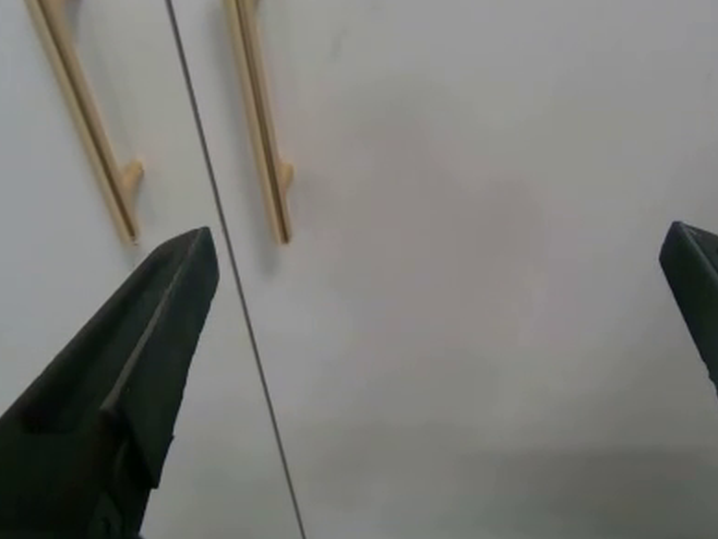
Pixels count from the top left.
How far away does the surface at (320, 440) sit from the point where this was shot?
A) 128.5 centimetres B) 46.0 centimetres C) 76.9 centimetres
B)
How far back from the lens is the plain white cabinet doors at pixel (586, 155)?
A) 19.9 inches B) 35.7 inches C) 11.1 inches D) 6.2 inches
C)
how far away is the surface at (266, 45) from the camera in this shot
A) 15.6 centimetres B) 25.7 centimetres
B)
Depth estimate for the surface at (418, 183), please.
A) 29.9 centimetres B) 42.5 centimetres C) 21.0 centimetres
A)
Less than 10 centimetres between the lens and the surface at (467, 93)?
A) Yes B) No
B)
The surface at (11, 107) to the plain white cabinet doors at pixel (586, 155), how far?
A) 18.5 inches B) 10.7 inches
B)
